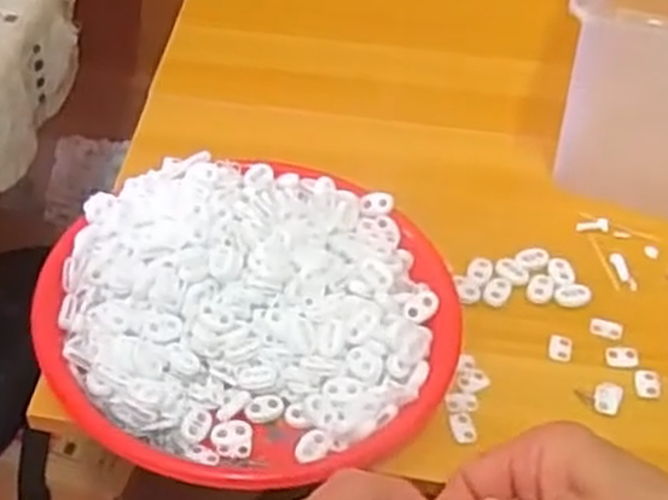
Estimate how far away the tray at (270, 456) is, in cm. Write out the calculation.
Edge pixels: (33, 352), (462, 349)
Real span ≈ 25.4 cm
Apparent span = sqrt((462 - 33)^2 + (352 - 349)^2) = 429 px
Focal length ≈ 930 px
Depth = focal length * real span / apparent span = 930 * 25.4 / 429 = 55.1 cm
